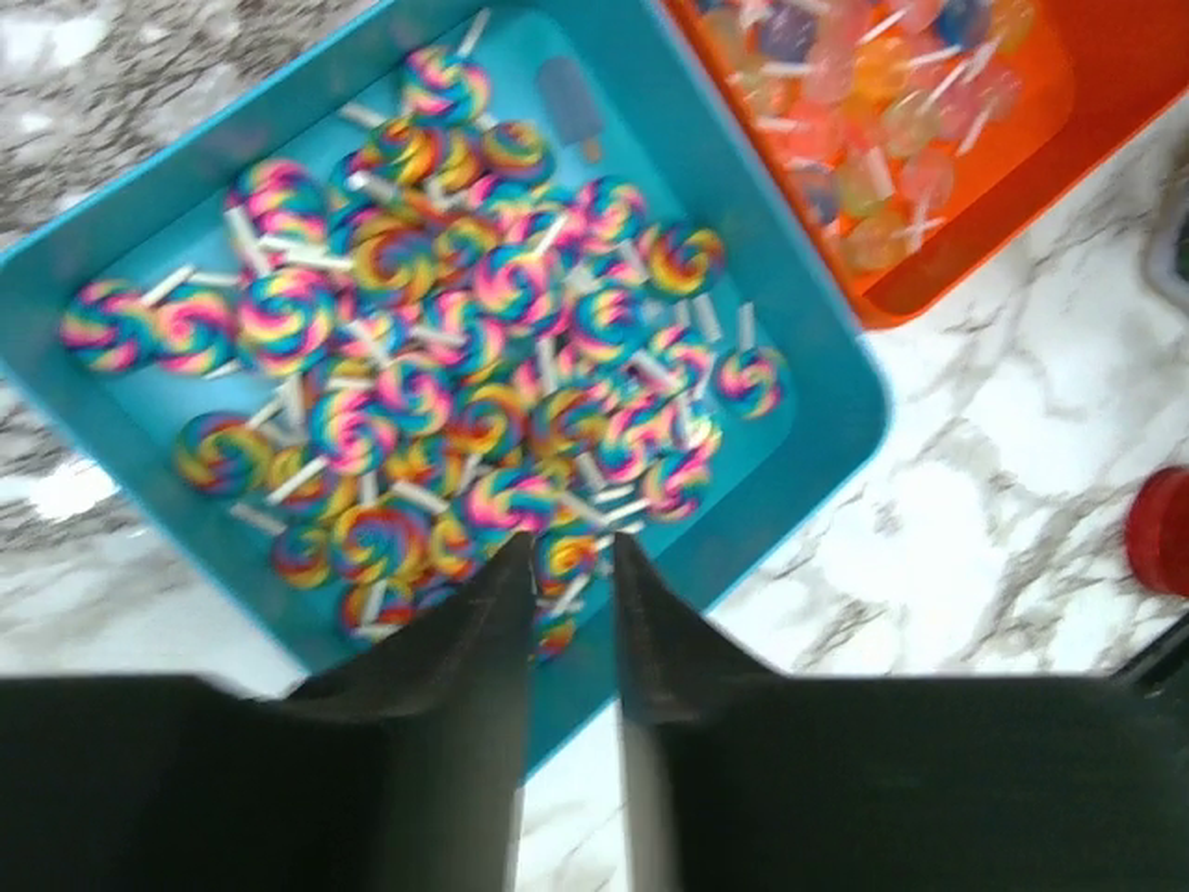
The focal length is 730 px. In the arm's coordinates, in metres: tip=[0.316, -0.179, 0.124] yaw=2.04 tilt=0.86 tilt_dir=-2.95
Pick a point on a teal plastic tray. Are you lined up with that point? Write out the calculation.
Teal plastic tray: at (614, 112)
Where the gripper would land if it went straight down: (502, 501)
Offset right in the image ≈ 0.043 m
Offset up in the image ≈ 0.129 m
Image right, in the arm's axes = (cos(yaw), sin(yaw)) = (cos(2.04), sin(2.04)) = (-0.452, 0.892)
Image up, in the arm's axes = (-sin(yaw), cos(yaw)) = (-0.892, -0.452)
Move = offset right × image right + offset up × image up = 0.043 × (-0.452, 0.892) + 0.129 × (-0.892, -0.452) = (-0.135, -0.020) m
New position = tip + move = (0.316, -0.179) + (-0.135, -0.020) = (0.181, -0.199) m
Length of the move = √((-0.135)² + (-0.020)²) = 0.136 m
Lined up (within 0.02 m)? 0.136 ≥ 0.02, so no
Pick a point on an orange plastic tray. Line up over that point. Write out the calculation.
Orange plastic tray: at (1041, 168)
Where the gripper would land if it went straight down: (502, 501)
Offset right in the image ≈ 0.209 m
Offset up in the image ≈ 0.120 m
Image right, in the arm's axes = (cos(yaw), sin(yaw)) = (cos(2.04), sin(2.04)) = (-0.452, 0.892)
Image up, in the arm's axes = (-sin(yaw), cos(yaw)) = (-0.892, -0.452)
Move = offset right × image right + offset up × image up = 0.209 × (-0.452, 0.892) + 0.120 × (-0.892, -0.452) = (-0.202, 0.132) m
New position = tip + move = (0.316, -0.179) + (-0.202, 0.132) = (0.114, -0.047) m
Length of the move = √((-0.202)² + 0.132²) = 0.241 m
Lined up already (within 0.02 m)? 0.241 ≥ 0.02, so no
